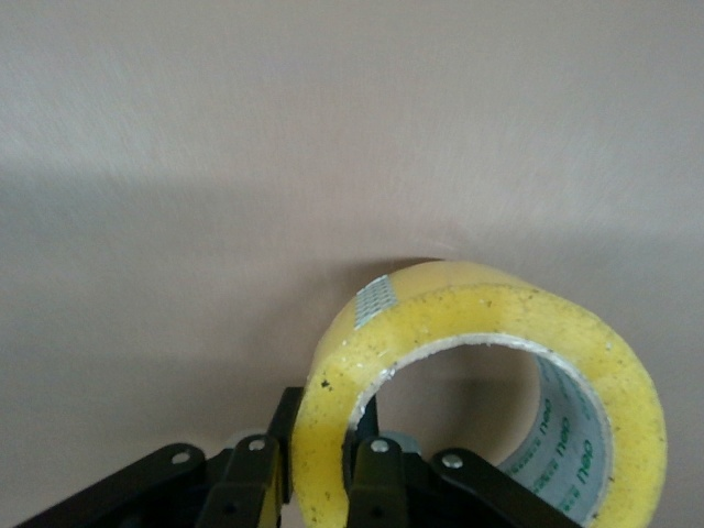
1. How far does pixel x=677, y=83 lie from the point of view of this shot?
17.0 centimetres
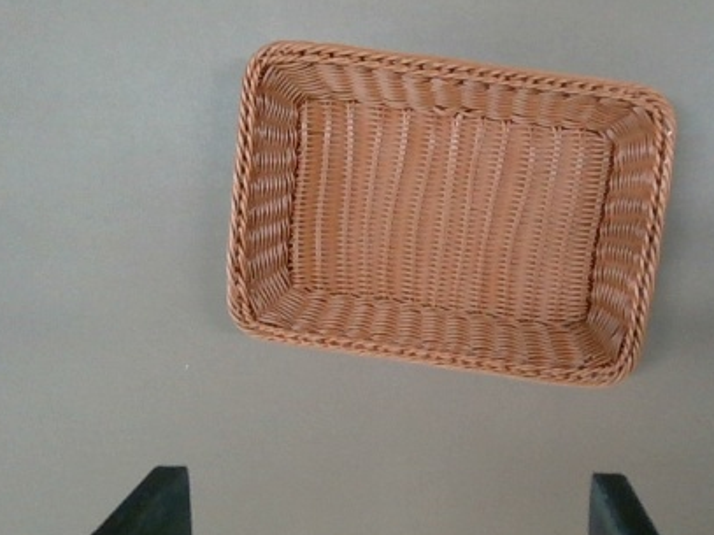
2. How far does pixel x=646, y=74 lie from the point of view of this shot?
55.5 centimetres
